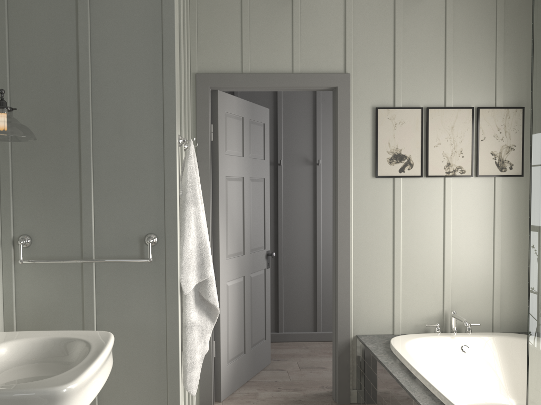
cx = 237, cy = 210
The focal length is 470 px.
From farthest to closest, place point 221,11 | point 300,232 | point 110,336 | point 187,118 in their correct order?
point 300,232
point 221,11
point 187,118
point 110,336

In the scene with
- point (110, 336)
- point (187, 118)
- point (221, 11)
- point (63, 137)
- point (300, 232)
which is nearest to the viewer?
point (110, 336)

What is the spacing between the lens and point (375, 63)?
3.06 meters

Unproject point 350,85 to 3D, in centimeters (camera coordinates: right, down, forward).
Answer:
(74, -81, 305)

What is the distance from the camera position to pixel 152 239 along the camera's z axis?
2.01 meters

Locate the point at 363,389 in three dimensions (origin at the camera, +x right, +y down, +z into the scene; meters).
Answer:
(0.80, 1.15, 2.98)

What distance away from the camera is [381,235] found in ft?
10.2

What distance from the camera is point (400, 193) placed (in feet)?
10.1

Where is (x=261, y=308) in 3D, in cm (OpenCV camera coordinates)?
(19, 79, 371)

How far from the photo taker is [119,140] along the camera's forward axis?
2023 millimetres

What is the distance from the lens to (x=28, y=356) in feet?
5.53

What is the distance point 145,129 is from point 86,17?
0.53 metres

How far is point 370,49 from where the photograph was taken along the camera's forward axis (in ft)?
10.0

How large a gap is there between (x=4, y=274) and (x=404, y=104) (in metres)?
2.55

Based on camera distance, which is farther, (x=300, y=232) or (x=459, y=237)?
(x=300, y=232)

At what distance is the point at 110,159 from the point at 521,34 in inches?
111

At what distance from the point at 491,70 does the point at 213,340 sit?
2.58m

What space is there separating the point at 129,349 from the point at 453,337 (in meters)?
2.07

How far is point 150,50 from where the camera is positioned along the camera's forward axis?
2013mm

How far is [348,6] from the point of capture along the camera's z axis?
3.03 meters

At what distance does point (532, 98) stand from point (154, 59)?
1424mm

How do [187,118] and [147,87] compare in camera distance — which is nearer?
[147,87]

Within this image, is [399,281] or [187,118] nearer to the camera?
[187,118]
